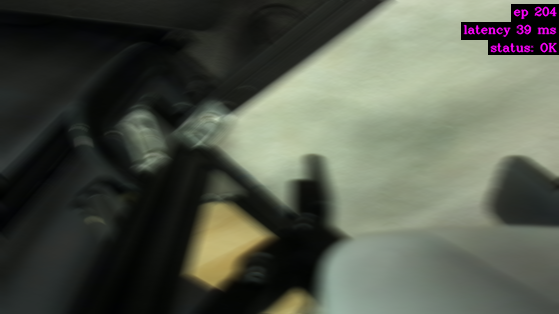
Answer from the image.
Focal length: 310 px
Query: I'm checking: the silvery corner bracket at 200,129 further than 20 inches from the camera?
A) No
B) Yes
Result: A)
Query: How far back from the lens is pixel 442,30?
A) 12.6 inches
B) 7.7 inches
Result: B)
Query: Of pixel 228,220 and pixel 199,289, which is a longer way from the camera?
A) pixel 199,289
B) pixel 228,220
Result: A)
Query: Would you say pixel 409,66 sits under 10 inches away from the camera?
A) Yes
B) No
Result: A)
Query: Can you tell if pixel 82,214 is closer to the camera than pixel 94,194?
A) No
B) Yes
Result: A)
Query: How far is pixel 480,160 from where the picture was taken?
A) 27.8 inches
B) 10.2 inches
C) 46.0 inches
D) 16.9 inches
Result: B)
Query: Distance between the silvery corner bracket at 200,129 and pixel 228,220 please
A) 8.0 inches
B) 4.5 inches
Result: B)
